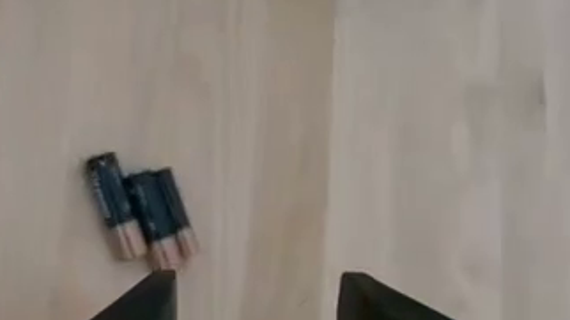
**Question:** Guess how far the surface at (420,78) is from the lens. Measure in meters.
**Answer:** Roughly 0.379 m.

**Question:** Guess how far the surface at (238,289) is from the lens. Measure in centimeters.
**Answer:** Roughly 28.1 cm.

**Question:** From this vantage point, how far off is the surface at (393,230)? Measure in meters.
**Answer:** Roughly 0.343 m.

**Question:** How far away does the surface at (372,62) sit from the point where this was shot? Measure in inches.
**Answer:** Roughly 14.1 in.

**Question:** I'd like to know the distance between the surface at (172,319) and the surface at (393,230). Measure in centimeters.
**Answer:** Roughly 26.0 cm.

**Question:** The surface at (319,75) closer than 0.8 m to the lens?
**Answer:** Yes.

